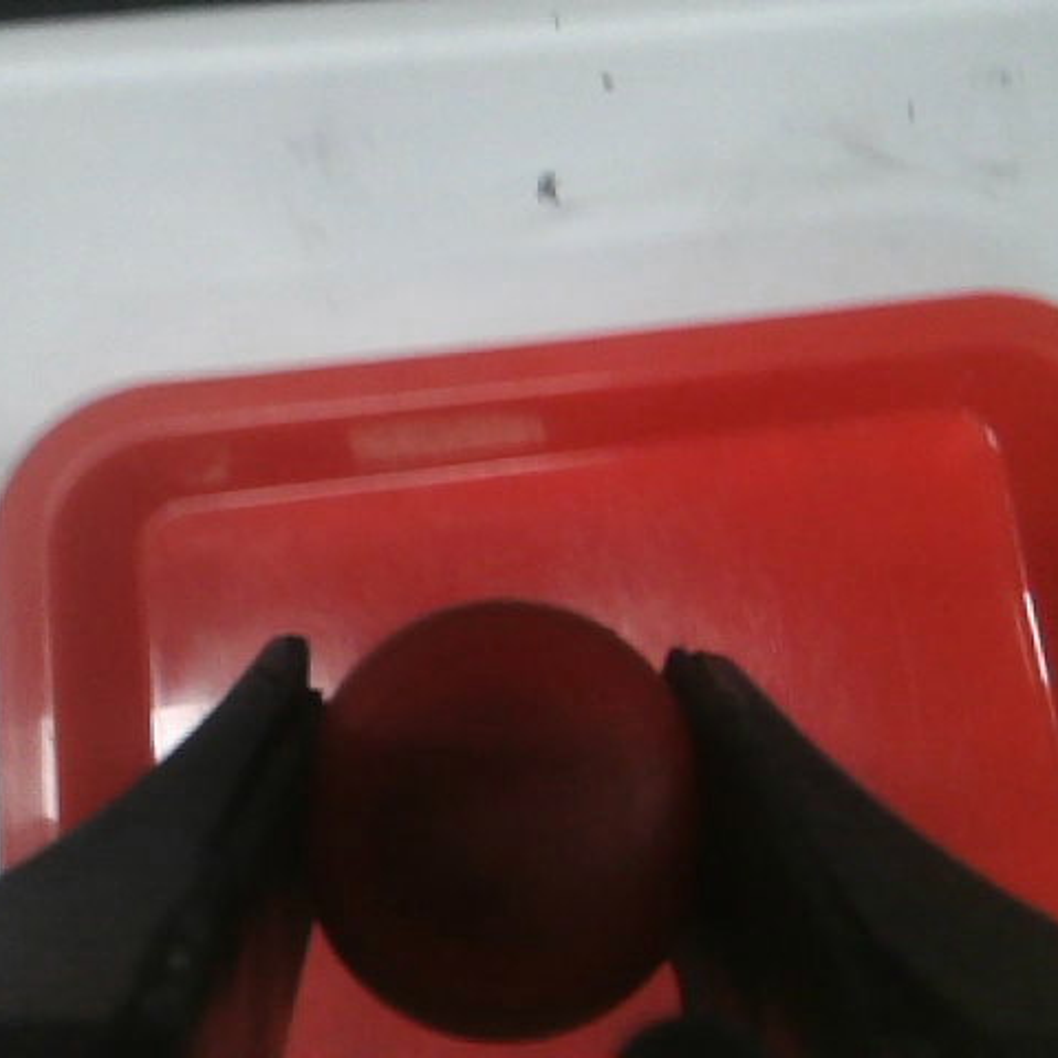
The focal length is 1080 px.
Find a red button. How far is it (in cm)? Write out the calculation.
Location: (508, 818)
Endpoints: (307, 821), (693, 821)
Apparent size = 693 − 307 = 386 px
True size ≈ 3.6 cm
Depth = focal length × true size / apparent size = 1080 × 3.6 / 386 = 10.1 cm
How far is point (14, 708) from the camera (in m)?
0.22
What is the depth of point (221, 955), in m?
0.07
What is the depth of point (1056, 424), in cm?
25.7
